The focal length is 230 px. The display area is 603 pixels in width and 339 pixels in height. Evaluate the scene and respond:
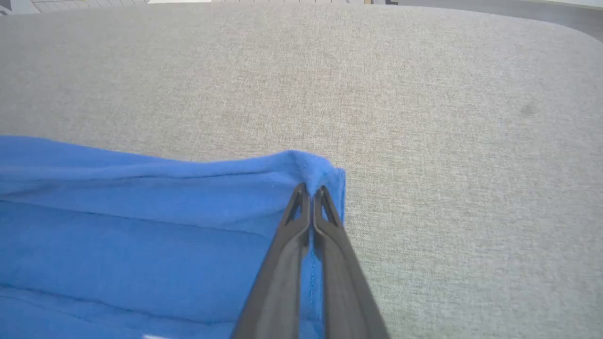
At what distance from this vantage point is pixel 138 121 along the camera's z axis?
0.189 meters

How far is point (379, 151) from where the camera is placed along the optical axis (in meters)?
0.168

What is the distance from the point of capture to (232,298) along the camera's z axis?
5.01 inches

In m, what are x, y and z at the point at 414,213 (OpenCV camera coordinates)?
(0.072, 0.028, 0.148)

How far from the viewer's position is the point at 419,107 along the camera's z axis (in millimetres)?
187

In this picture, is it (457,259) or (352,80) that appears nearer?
(457,259)

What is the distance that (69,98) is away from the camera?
0.206 m

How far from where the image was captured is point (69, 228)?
145 mm

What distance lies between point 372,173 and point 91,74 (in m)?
0.282

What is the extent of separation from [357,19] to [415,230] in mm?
233

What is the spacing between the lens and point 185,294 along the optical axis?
12.9 cm

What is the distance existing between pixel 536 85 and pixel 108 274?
1.184ft

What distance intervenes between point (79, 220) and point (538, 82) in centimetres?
38.4

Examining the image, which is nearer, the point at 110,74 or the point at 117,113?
the point at 117,113

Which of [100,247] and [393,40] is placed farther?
[393,40]

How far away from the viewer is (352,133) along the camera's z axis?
0.176 metres

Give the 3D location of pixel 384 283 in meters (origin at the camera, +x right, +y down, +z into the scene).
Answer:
(0.047, 0.065, 0.131)
